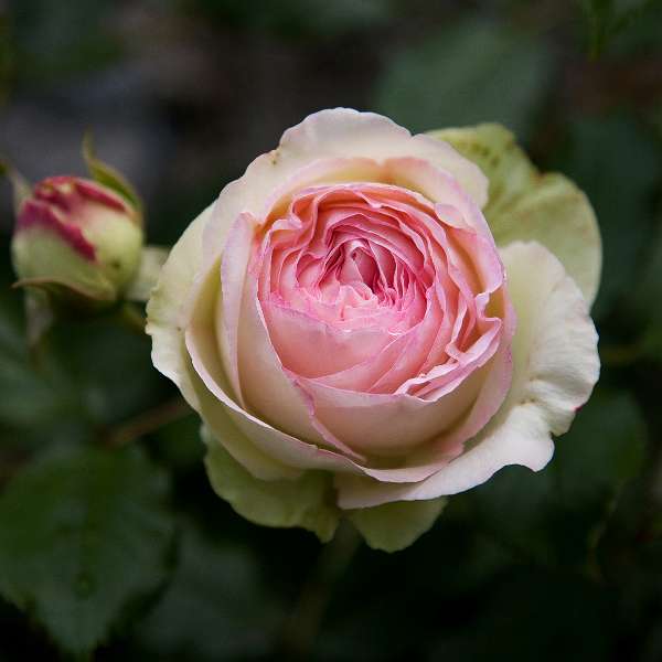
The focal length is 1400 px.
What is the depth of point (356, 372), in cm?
26.5
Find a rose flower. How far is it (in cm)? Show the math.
Pixel: (380, 321)
Edges: (204, 417), (591, 212)
Size in pixels = √((591 - 204)² + (417 - 212)²) = 438 px
Real size ≈ 8.7 cm
Distance = focal length × real size / size in pixels = 1400 × 8.7 / 438 = 27.8 cm
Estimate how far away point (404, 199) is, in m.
0.283
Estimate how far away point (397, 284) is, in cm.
28.0
